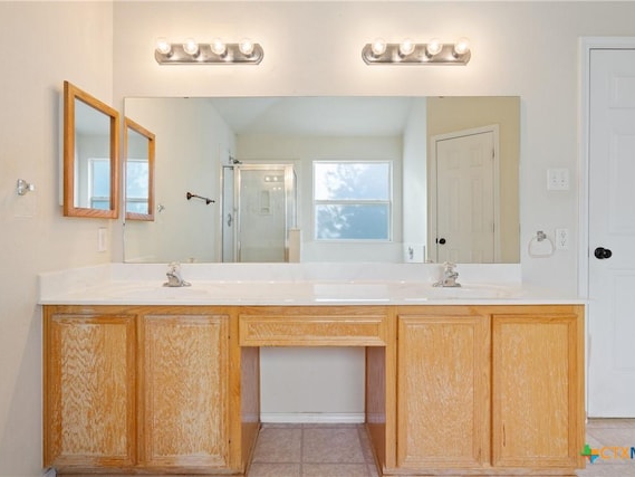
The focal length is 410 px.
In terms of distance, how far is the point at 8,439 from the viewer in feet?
4.72

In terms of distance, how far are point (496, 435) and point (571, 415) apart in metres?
0.30

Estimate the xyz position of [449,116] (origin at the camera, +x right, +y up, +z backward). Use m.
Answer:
(0.67, 0.62, -2.11)

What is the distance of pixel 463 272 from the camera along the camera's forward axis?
2.13 meters

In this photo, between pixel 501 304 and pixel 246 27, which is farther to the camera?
pixel 246 27

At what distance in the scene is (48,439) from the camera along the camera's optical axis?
1619 mm

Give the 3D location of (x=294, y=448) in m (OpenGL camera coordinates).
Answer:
(-0.11, -0.99, -1.96)

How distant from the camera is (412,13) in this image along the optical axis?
211 cm

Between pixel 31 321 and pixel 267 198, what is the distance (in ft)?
3.74

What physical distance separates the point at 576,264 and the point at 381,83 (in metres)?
1.37

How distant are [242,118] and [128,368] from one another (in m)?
1.28

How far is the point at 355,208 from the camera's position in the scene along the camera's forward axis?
2.17 meters

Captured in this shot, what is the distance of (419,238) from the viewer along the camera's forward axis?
2130mm

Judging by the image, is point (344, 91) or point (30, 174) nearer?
point (30, 174)

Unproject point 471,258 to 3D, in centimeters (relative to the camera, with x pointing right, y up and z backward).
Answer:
(79, -10, -212)

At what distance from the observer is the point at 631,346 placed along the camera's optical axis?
7.10ft

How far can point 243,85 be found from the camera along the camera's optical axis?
6.97ft

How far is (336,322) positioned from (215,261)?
0.83 m

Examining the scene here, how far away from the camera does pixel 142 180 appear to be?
7.08ft

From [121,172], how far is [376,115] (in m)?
1.34

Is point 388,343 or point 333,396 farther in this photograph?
point 333,396
